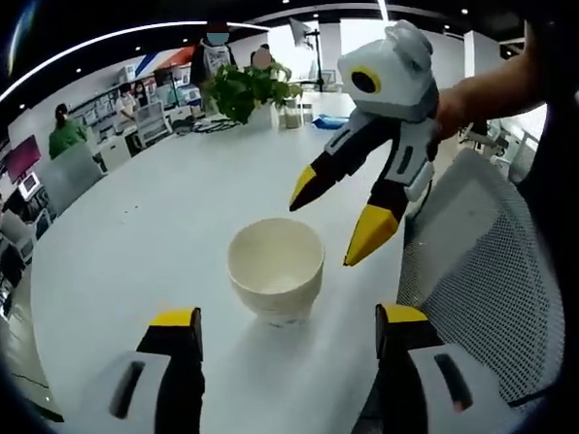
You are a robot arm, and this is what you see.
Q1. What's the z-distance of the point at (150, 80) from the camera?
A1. 322cm

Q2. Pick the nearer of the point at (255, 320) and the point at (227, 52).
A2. the point at (255, 320)

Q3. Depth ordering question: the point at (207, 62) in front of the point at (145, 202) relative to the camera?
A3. no

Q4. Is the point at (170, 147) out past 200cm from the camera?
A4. no

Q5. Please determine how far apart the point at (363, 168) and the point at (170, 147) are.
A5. 83cm

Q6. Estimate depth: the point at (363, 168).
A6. 47cm

